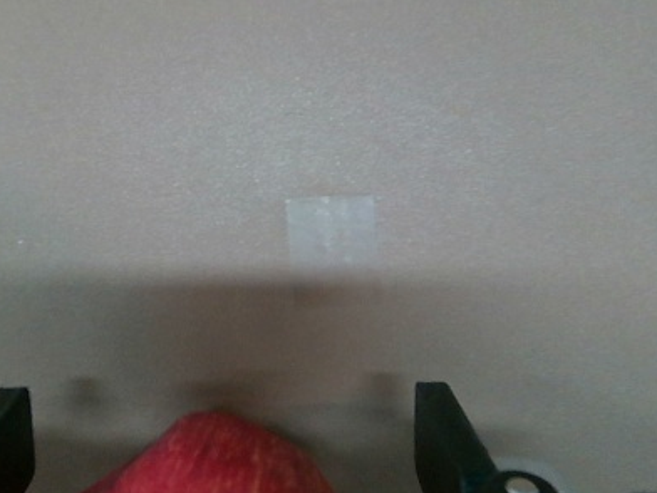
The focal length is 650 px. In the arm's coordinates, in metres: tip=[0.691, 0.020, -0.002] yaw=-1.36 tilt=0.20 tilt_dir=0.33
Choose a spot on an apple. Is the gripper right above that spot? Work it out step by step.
Apple: pixel (205, 492)
Where the gripper would land: (227, 400)
Gap right in the picture ≈ -0.001 m
Gap up in the picture ≈ -0.009 m
Picture right, in the arm's axes = (cos(yaw), sin(yaw)) = (cos(-1.36), sin(-1.36)) = (0.209, -0.978)
Picture up, in the arm's axes = (-sin(yaw), cos(yaw)) = (0.978, 0.209)
Move = gap right * picture right + gap up * picture up = -0.001 * (0.209, -0.978) + (-0.009) * (0.978, 0.209) = (-0.009, -0.001) m
Goal = tip + move = (0.691, 0.020) + (-0.009, -0.001) = (0.682, 0.019) m
Length of the move = sqrt((-0.009)^2 + (-0.001)^2) = 0.009 m
Lined up (within 0.02 m)? 0.009 < 0.02, so yes
